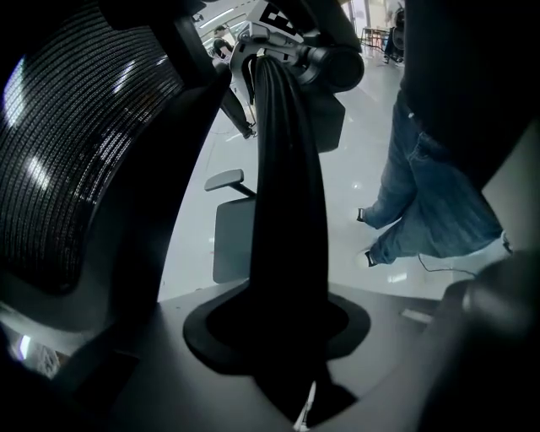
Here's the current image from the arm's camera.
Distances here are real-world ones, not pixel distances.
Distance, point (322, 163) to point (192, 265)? 180 centimeters
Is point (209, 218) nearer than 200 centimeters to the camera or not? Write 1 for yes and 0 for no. 1
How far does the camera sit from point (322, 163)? 118 centimeters
